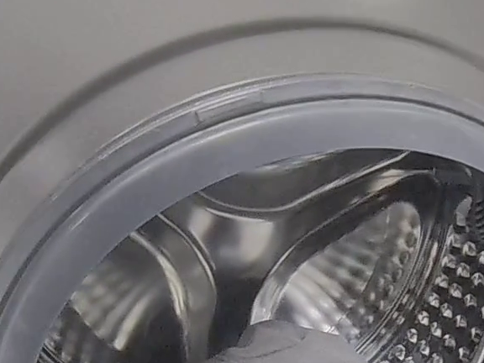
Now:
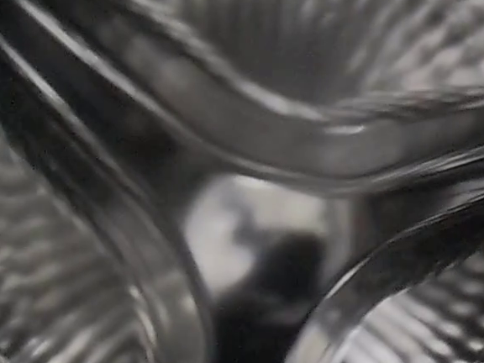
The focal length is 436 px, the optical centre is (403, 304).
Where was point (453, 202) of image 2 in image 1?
[350, 203]
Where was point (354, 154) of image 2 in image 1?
[285, 190]
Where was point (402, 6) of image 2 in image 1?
hidden
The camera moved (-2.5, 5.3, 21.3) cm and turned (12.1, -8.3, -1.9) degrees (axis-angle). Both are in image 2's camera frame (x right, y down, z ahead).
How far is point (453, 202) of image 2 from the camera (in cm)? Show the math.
Same point in image 1: (350, 203)
Lens distortion: small
With the camera's turn undone = (350, 203) rotated by (-12.1, 8.3, 1.9) degrees = (416, 297)
Parallax in y = 297 - 202 = 95 px
Pixels from centre = 297 - 304 = -7 px
Depth = (focal length * move down - pixels from centre * move ahead) / parallax = (436 * 5.3 - (-7) * 21.3) / 95 = (2310.8 - (-149.1)) / 95 = 2459.9 / 95 = 25.9 cm
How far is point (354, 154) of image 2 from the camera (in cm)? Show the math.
Same point in image 1: (285, 190)
Lens distortion: too large to triangulate
Depth: about 22.1 cm
